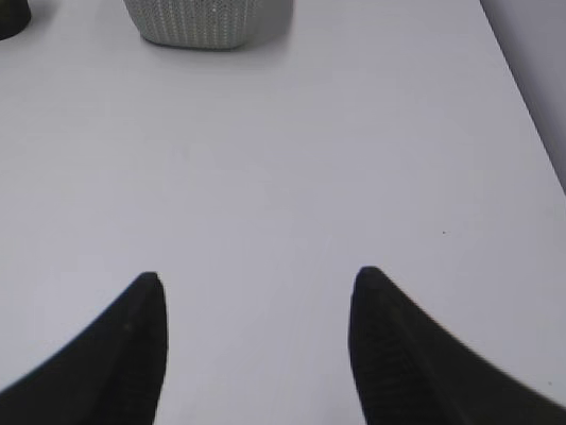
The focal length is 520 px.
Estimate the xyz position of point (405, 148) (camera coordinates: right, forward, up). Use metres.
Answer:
(0.106, 0.456, 0.056)

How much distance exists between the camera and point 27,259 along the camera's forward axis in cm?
36.6

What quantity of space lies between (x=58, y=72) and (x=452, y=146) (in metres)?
0.37

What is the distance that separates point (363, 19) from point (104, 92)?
0.29 meters

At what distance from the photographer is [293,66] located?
0.52 meters

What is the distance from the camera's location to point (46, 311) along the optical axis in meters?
0.34

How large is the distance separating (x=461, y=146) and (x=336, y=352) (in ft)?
0.75

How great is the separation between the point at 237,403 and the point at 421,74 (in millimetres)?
362

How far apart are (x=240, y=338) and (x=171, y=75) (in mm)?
279

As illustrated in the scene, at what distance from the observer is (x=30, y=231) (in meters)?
0.38

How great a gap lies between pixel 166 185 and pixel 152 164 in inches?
1.07

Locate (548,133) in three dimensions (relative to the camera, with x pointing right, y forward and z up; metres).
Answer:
(0.245, 0.493, 0.073)

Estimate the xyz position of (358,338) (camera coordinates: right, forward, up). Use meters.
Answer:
(0.016, 0.114, -0.027)

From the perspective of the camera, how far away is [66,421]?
0.07 meters

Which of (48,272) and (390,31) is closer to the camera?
(48,272)

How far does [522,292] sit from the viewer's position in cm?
37.5

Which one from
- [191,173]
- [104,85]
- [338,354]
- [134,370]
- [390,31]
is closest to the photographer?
[134,370]

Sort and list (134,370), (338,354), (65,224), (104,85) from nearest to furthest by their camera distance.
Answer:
(134,370)
(338,354)
(65,224)
(104,85)

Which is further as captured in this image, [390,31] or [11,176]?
[390,31]

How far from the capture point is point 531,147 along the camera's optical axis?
0.47m

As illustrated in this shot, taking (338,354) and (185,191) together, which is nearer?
(338,354)

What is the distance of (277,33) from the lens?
1.805 feet

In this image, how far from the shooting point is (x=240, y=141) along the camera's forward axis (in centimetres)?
45.0
